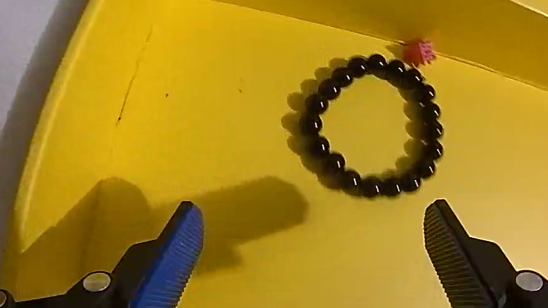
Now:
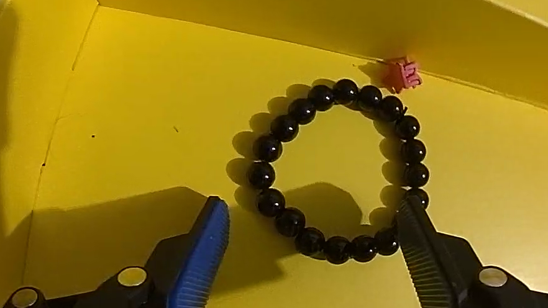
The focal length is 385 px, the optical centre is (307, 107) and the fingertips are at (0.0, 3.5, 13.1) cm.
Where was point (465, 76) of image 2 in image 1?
[472, 57]
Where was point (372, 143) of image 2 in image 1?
[397, 105]
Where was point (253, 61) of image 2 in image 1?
[299, 39]
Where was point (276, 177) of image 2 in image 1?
[323, 127]
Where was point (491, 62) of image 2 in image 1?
[492, 44]
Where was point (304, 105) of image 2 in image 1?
[344, 72]
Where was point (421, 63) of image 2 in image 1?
[435, 44]
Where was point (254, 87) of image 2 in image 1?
[301, 59]
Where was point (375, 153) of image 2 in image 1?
[399, 113]
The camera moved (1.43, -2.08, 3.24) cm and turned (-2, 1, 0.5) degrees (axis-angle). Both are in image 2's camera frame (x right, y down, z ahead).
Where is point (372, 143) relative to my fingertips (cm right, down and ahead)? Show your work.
Match in image 1: (397, 105)
Lens distortion: small
Corrected for the turn = (397, 105) rotated by (2, -1, -0.5) degrees = (390, 91)
Parallax in y = 91 - 143 = -52 px
Pixels from centre = 91 - 107 = -16 px
Depth = (focal length * move down - pixels from centre * move ahead) / parallax = (385 * (-2.08) - (-16) * 3.24) / (-52) = (-800.8 - (-51.84)) / (-52) = -748.96 / (-52) = 14.4 cm
Right of the camera = (x - centre x) * depth / focal length = (372 - 307) * 14.4 / 385 = 2.4 cm
Down from the camera = (y - centre y) * depth / focal length = (143 - 107) * 14.4 / 385 = 1.3 cm
Offset = (right, down, depth) - fingertips = (2.4, 1.3, 14.4) - (0.0, 3.5, 13.1) = (2.4, -2.2, 1.3) cm
Between the fingers? no
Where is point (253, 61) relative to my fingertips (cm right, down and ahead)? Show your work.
Match in image 1: (299, 39)
Lens distortion: small
Corrected for the turn = (299, 39) rotated by (2, -1, -0.5) degrees = (292, 25)
Parallax in x = 292 - 253 = 39 px
Pixels from centre = 292 - 307 = -15 px
Depth = (focal length * move right - pixels from centre * move ahead) / parallax = (385 * 1.43 - (-15) * 3.24) / 39 = (550.55 - (-48.6)) / 39 = 599.15 / 39 = 15.4 cm
Right of the camera = (x - centre x) * depth / focal length = (253 - 307) * 15.4 / 385 = -2.2 cm
Down from the camera = (y - centre y) * depth / focal length = (61 - 107) * 15.4 / 385 = -1.8 cm
Offset = (right, down, depth) - fingertips = (-2.2, -1.8, 15.4) - (0.0, 3.5, 13.1) = (-2.2, -5.3, 2.3) cm
Between the fingers? no
